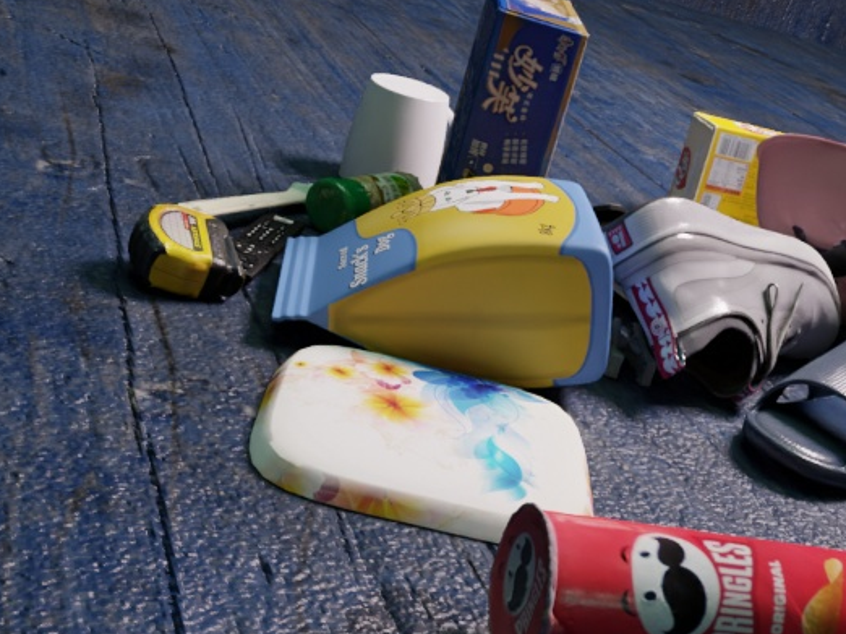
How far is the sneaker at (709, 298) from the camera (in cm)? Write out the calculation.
Opposite edges: (615, 295), (840, 295)
Actual span parallel to the image plane ≈ 16.2 cm
Span in the image = 840 − 615 = 225 px
Focal length ≈ 1490 px
Distance from the camera = focal length × actual span ÷ span in the image = 1490 × 16.2 ÷ 225 = 107.3 cm
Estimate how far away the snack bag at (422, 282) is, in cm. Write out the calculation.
Opposite edges: (276, 284), (612, 282)
Actual span parallel to the image plane ≈ 21.8 cm
Span in the image = √((612 − 276)² + (284 − 282)²) = 336 px
Distance from the camera = focal length × actual span ÷ span in the image = 1490 × 21.8 ÷ 336 = 96.7 cm
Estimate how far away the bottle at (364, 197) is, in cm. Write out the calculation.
Opposite edges: (309, 223), (413, 176)
Actual span parallel to the image plane ≈ 8.9 cm
Span in the image = √((413 − 309)² + (223 − 176)²) = 114 px
Distance from the camera = focal length × actual span ÷ span in the image = 1490 × 8.9 ÷ 114 = 116.3 cm
